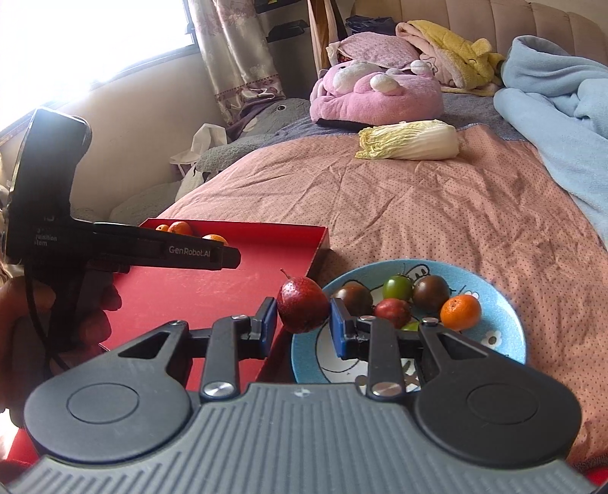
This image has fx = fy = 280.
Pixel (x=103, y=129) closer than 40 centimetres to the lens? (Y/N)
N
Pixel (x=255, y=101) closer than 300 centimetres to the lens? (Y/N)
Y
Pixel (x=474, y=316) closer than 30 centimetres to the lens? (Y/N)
Y
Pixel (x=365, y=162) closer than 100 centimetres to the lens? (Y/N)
Y
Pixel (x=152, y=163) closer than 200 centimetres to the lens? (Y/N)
Y
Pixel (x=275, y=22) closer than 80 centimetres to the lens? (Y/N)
N
